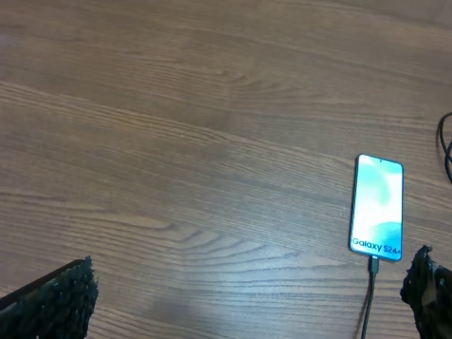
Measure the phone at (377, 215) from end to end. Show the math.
Actual size ~ 15.3 cm
Endpoints: (375, 255), (382, 158)
Size in pixels = sqrt((382 - 375)**2 + (255 - 158)**2) = 97 px
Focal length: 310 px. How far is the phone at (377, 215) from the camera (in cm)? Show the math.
Distance = focal length * actual size / size in pixels = 310 * 15.3 / 97 = 48.9 cm
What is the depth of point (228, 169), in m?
0.470
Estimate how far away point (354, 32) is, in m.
0.618
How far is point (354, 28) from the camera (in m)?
0.623
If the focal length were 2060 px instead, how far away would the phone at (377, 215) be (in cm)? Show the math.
Distance = focal length * actual size / size in pixels = 2060 * 15.3 / 97 = 324.9 cm
